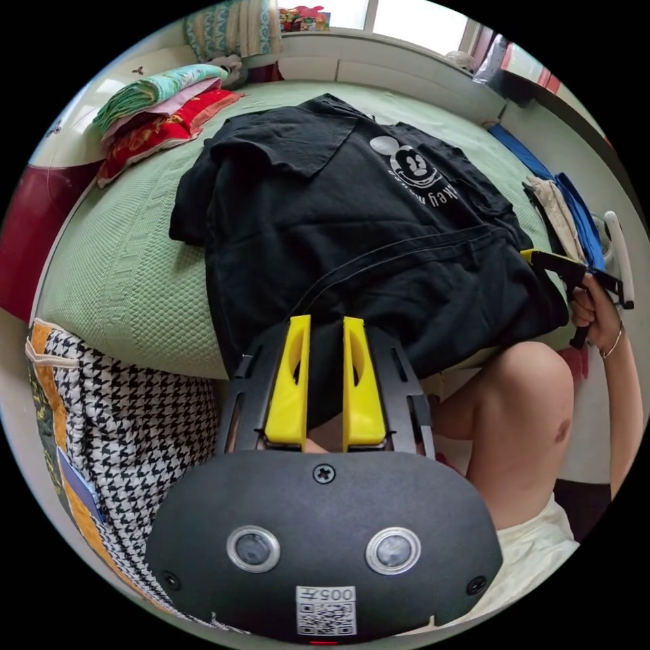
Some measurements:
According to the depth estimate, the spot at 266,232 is 17.6 cm from the camera.
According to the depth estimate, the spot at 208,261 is 16.8 cm from the camera.
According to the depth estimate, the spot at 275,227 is 17.8 cm from the camera.
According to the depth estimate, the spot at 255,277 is 17.5 cm from the camera.
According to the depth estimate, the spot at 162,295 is 17.4 cm from the camera.
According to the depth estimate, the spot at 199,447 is 38.7 cm from the camera.
